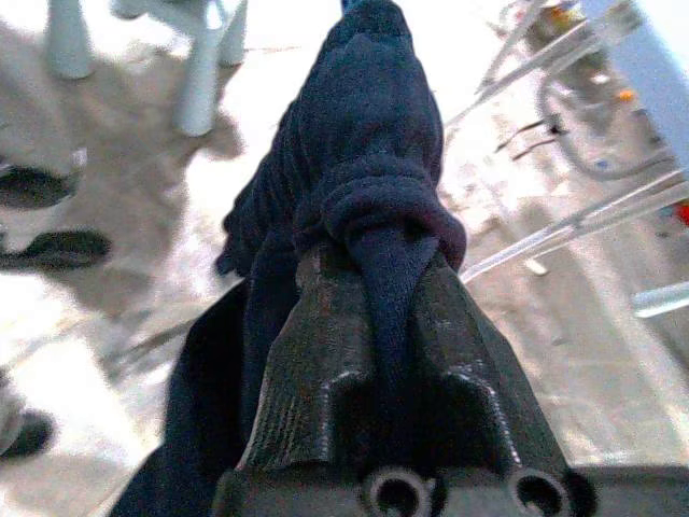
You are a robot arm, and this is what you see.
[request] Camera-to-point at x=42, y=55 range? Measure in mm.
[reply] 871 millimeters, roughly.
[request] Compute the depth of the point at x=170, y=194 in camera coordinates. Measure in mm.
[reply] 880 millimeters or so.
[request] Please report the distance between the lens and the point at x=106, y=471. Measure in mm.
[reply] 672 millimeters or so.
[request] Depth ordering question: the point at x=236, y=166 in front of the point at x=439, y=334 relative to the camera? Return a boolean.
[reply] False
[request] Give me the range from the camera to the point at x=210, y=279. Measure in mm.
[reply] Approximately 852 millimeters.
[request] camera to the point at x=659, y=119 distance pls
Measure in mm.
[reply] Somewhere near 400 millimeters.
